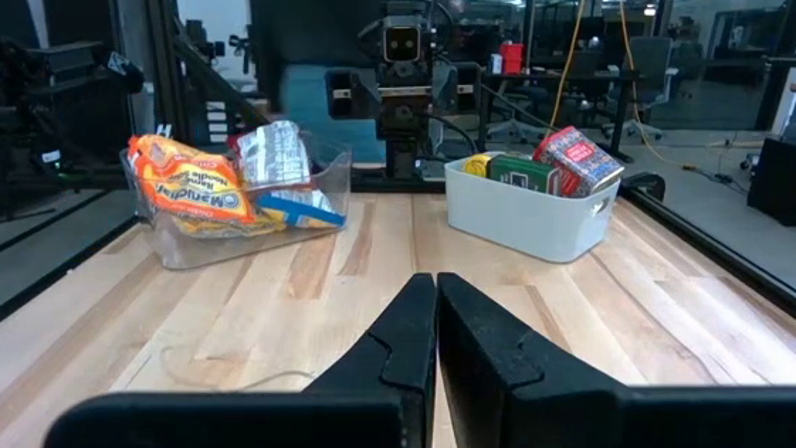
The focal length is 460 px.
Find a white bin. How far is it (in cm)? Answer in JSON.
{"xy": [552, 227], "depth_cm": 51.6}
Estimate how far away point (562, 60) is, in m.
4.265
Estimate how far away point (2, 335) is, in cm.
39.1
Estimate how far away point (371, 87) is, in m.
0.581
